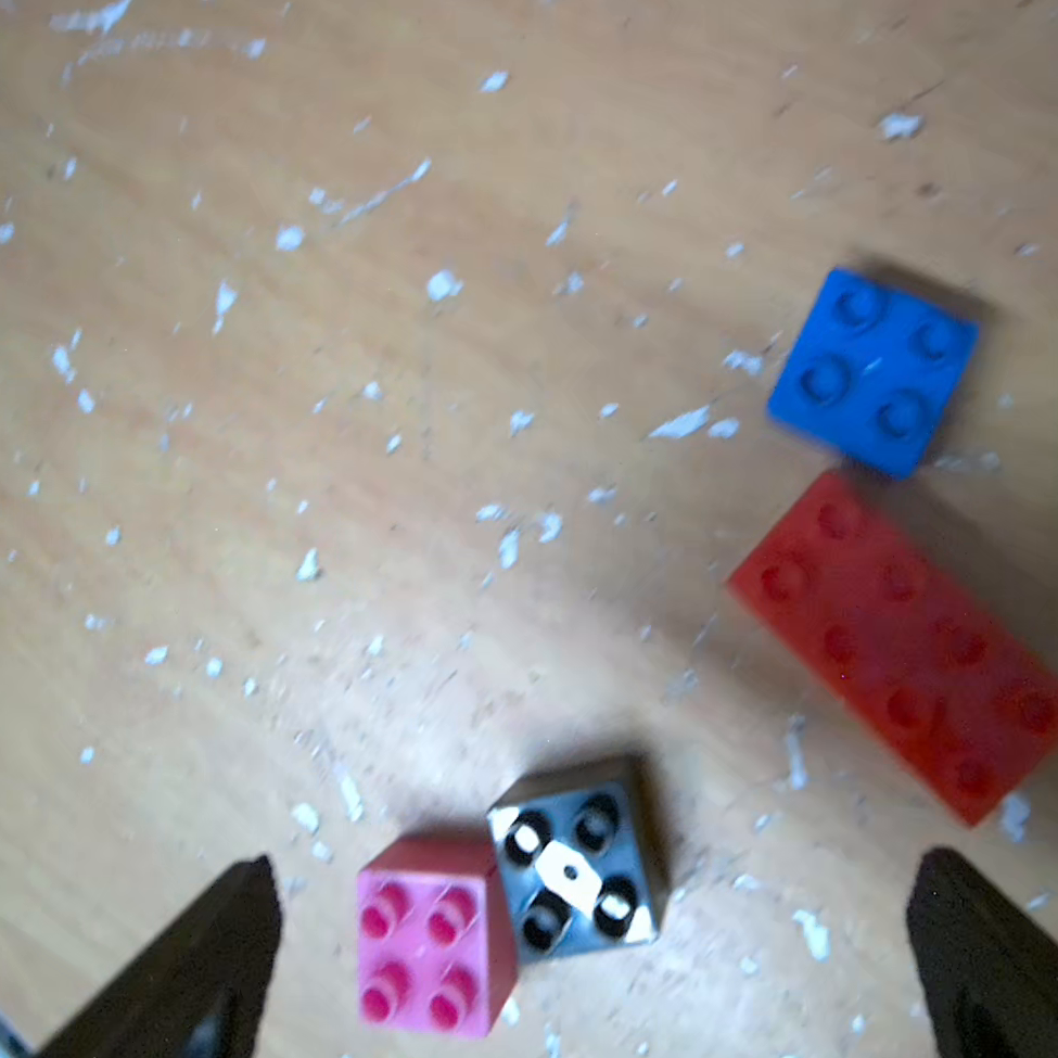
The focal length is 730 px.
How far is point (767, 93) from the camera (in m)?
0.18
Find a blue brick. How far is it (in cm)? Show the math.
Pixel: (877, 361)
Edges: (837, 447), (908, 295)
Apparent span = √((908 − 837)² + (447 − 295)²) = 168 px
Physical span ≈ 3.2 cm
Depth = focal length × physical span / apparent span = 730 × 3.2 / 168 = 13.9 cm
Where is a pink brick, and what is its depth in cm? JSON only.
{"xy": [435, 922], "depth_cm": 16.1}
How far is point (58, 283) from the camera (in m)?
0.23
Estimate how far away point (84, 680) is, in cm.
21.3
